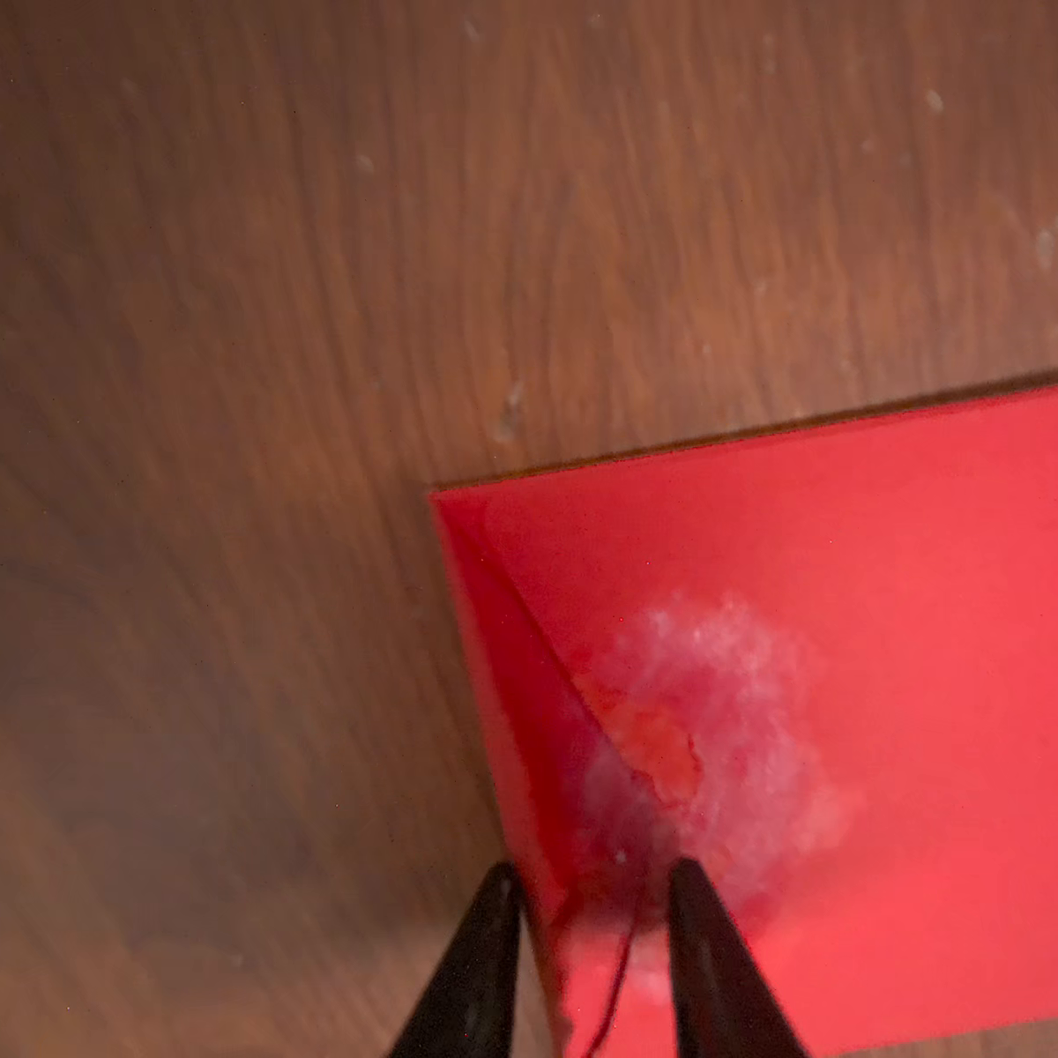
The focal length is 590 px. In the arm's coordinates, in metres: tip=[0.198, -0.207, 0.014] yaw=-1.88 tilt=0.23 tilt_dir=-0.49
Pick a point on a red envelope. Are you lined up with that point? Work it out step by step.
Red envelope: pixel (827, 655)
Going straight down, the gripper lands at: (600, 881)
Offset right in the picture ≈ 0.034 m
Offset up in the picture ≈ 0.036 m
Picture right, in the arm's axes = (cos(yaw), sin(yaw)) = (cos(-1.88), sin(-1.88)) = (-0.304, -0.953)
Picture up, in the arm's axes = (-sin(yaw), cos(yaw)) = (0.953, -0.304)
Move = offset right * picture right + offset up * picture up = 0.034 * (-0.304, -0.953) + 0.036 * (0.953, -0.304) = (0.024, -0.043) m
New position = tip + move = (0.198, -0.207) + (0.024, -0.043) = (0.222, -0.250) m
Length of the move = sqrt(0.024^2 + (-0.043)^2) = 0.049 m
Lined up (within 0.02 m)? 0.049 >= 0.02, so no
